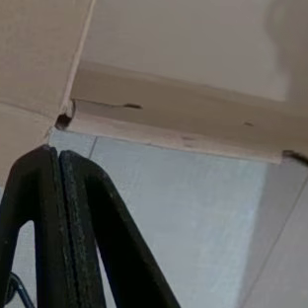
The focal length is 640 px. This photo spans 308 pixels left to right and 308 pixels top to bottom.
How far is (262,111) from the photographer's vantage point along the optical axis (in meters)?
0.51

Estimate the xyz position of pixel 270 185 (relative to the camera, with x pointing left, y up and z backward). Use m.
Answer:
(-0.095, -0.028, -0.590)

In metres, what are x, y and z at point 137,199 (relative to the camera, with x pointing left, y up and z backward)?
(0.015, -0.038, -0.533)

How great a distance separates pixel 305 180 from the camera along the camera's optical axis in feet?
1.97

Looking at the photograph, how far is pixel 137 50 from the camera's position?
1.540 feet

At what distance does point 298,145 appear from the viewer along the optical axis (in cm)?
42.8

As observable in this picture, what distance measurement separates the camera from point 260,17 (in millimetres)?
500

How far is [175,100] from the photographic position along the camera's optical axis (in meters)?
0.43

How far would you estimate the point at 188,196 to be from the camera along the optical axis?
55.6cm

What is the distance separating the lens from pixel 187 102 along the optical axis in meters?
0.44

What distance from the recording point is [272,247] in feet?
2.02

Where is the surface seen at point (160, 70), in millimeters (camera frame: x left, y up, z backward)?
(-2, 60, -483)
